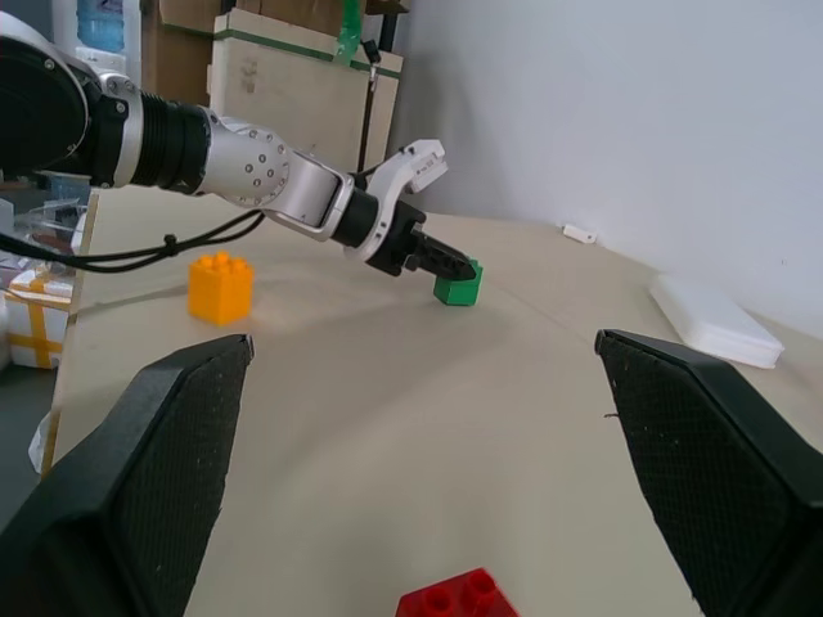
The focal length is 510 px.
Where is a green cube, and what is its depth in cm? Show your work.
Location: (453, 292)
Opposite edges: (435, 282), (480, 282)
Apparent size = 480 − 435 = 45 px
True size ≈ 4.2 cm
Depth = focal length × true size / apparent size = 510 × 4.2 / 45 = 47.6 cm
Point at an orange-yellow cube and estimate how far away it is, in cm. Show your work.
Location: (221, 279)
Opposite edges: (218, 324), (222, 252)
Apparent size = √((222 − 218)² + (324 − 252)²) = 72 px
True size ≈ 4.9 cm
Depth = focal length × true size / apparent size = 510 × 4.9 / 72 = 34.7 cm
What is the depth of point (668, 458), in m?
0.079
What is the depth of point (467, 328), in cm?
43.3
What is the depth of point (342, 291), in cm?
45.0
